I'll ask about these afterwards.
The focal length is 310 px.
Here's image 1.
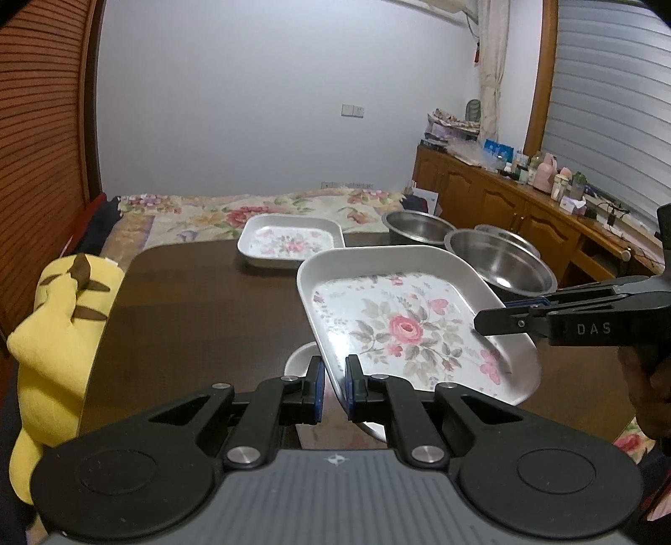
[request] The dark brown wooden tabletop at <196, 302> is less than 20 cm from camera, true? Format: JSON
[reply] {"estimate": false}
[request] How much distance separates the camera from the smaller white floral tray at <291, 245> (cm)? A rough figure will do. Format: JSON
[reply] {"estimate_cm": 45}
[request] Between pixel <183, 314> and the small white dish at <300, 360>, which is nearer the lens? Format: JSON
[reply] {"estimate": "small white dish at <300, 360>"}
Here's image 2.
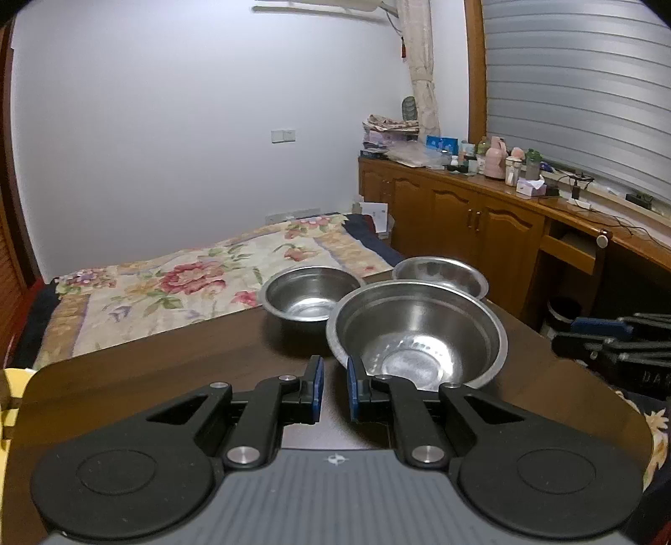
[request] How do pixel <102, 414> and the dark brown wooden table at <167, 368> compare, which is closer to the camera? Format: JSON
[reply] {"estimate": "pixel <102, 414>"}
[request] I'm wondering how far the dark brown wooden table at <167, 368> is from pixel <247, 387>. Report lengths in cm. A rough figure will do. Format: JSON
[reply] {"estimate_cm": 11}
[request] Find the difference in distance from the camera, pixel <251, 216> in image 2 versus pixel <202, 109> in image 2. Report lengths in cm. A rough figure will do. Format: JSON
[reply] {"estimate_cm": 48}
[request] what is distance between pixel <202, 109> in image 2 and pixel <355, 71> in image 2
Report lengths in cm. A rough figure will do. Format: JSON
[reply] {"estimate_cm": 113}
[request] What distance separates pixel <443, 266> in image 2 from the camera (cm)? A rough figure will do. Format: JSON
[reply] {"estimate_cm": 45}
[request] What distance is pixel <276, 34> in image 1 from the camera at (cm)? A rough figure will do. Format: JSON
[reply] {"estimate_cm": 150}
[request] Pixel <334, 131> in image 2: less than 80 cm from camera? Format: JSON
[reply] {"estimate": false}
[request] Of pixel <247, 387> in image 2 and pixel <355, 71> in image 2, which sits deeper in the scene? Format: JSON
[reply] {"estimate": "pixel <355, 71> in image 2"}
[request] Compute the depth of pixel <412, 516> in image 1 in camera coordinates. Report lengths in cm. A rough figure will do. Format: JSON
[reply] {"estimate_cm": 4}
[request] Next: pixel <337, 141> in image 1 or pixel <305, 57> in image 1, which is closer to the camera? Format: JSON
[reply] {"estimate": "pixel <305, 57> in image 1"}
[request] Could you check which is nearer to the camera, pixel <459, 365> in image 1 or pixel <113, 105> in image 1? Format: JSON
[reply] {"estimate": "pixel <459, 365> in image 1"}
